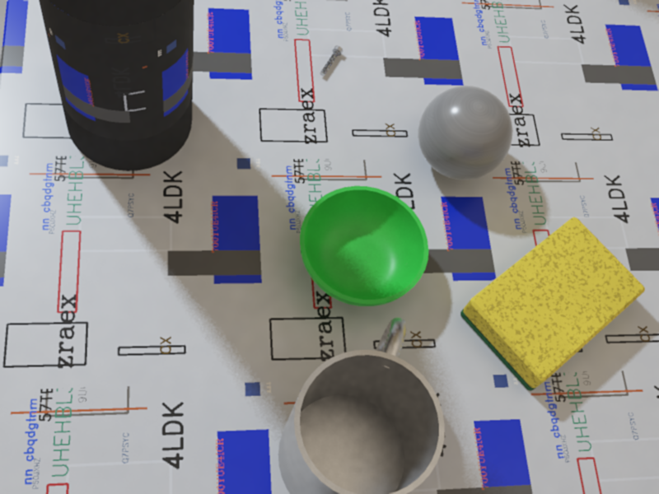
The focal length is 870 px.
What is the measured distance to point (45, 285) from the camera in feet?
1.827

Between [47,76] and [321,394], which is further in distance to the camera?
[47,76]

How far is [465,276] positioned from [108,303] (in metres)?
0.243

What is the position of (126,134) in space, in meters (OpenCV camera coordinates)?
(-0.131, -0.073, 0.559)

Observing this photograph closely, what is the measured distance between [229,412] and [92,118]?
204mm

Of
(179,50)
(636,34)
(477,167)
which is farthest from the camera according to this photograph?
(636,34)

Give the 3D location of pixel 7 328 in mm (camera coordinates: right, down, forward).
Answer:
(-202, 51, 541)

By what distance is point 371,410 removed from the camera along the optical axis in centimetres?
55.0

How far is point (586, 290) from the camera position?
1.920ft

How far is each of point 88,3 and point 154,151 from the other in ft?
0.504

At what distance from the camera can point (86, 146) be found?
585 mm

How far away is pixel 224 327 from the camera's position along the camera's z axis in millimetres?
563

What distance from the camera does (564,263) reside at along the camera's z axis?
0.591 metres

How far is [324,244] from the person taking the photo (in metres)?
0.593

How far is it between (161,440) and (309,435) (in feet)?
0.295

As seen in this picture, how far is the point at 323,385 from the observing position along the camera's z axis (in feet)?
1.692

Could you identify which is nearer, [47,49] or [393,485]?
[393,485]
